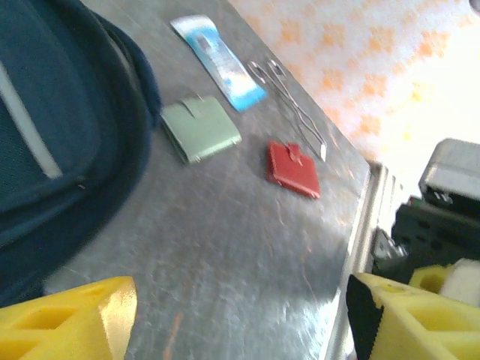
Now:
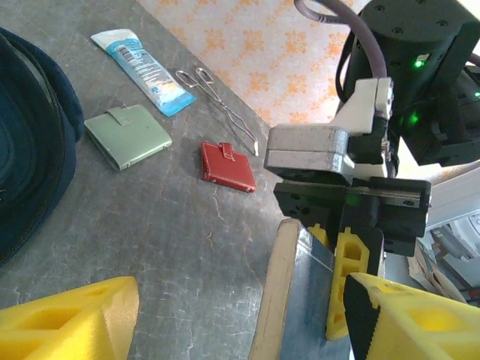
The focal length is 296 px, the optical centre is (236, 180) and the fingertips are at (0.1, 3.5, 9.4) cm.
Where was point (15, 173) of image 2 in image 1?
[98, 161]
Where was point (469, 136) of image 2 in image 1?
out of view
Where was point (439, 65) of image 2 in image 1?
out of view
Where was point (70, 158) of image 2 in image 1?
[145, 148]
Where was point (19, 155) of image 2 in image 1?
[103, 143]
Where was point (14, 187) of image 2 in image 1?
[96, 175]
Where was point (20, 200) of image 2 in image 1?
[99, 188]
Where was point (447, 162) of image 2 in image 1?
out of view
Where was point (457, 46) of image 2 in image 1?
out of view
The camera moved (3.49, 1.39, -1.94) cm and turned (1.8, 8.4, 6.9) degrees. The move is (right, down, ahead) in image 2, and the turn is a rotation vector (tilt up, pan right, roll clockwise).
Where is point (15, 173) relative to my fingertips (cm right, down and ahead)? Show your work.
Match in image 1: (98, 161)
Lens distortion: small, but the parallax is too slight for a reliable depth
Estimated depth ≈ 24.9 cm
Right of the camera ≈ -18.8 cm
Down from the camera ≈ -0.6 cm
From the fingertips = (right, down, depth) − fingertips = (-18.8, -0.6, 24.9) − (0.1, 3.5, 9.4) = (-18.9, -4.1, 15.5) cm
Between the fingers? no
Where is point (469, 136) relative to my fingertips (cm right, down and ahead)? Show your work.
Match in image 1: out of view, so can't triangulate
Estimated depth ≈ 21.3 cm
Right of the camera ≈ 17.0 cm
Down from the camera ≈ -3.2 cm
From the fingertips = (right, down, depth) − fingertips = (17.0, -3.2, 21.3) − (0.1, 3.5, 9.4) = (16.9, -6.7, 11.9) cm
Between the fingers? no
